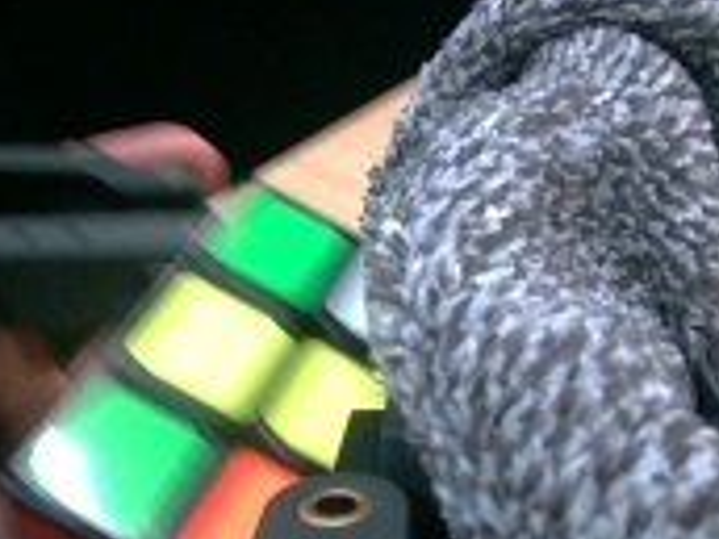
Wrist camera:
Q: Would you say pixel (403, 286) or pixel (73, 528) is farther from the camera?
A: Pixel (73, 528).
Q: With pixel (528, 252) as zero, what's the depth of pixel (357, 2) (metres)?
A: Approx. 1.201 m.
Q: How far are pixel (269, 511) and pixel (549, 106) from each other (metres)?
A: Approx. 0.045 m.
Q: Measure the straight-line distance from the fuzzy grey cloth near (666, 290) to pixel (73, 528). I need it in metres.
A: Approx. 0.075 m.
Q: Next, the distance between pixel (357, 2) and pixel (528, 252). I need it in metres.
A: Approx. 1.256 m.
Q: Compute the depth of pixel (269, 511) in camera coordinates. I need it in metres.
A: Approx. 0.075 m.
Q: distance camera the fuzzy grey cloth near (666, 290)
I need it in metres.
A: Approx. 0.082 m.
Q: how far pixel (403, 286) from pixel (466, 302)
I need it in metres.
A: Approx. 0.008 m.
